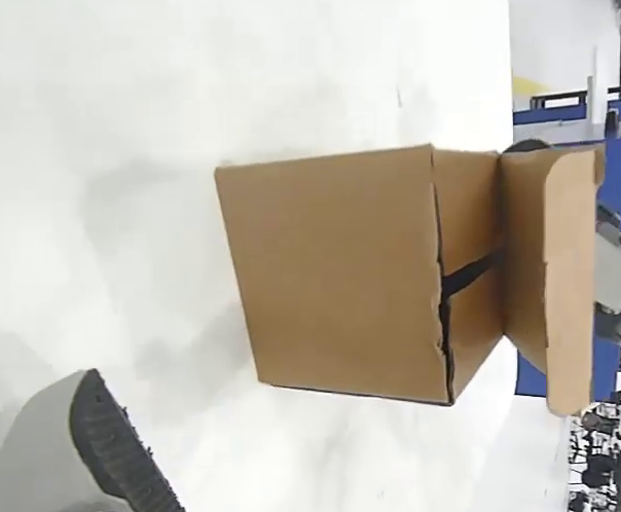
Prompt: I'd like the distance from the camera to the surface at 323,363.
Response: It's 7.1 in away.

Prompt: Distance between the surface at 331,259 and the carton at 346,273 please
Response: Around 0.3 in.

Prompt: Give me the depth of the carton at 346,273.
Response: About 6.6 in.

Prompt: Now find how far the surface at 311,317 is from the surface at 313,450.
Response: Close to 3.4 in.

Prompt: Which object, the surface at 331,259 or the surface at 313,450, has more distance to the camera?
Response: The surface at 313,450 is the farther one.

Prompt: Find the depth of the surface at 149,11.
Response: It's 6.7 in away.

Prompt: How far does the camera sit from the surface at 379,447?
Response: That's 11.1 in.

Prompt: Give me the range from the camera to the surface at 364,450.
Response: The depth is 10.5 in.

